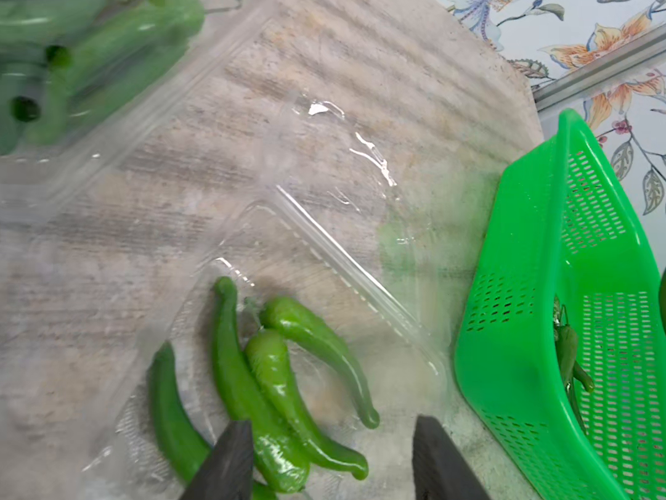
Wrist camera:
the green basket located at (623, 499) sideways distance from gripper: right: 18.2 cm
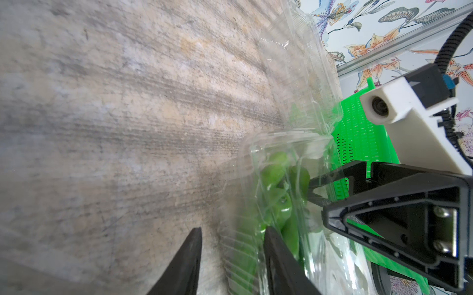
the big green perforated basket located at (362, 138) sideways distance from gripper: right: 24.3 cm
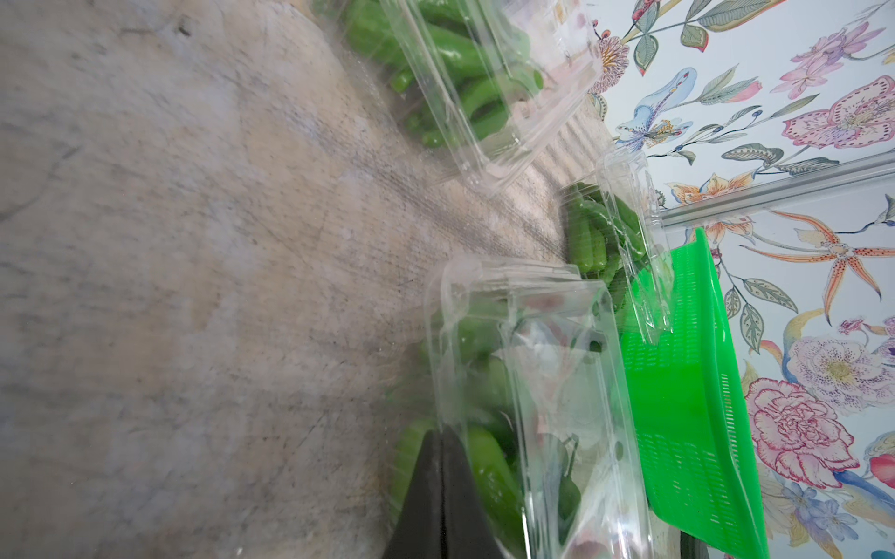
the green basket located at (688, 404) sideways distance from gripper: right: 22.0 cm
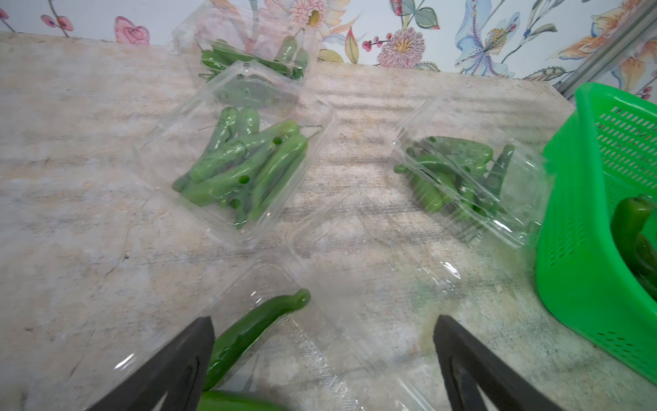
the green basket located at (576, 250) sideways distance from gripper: right: 22.9 cm
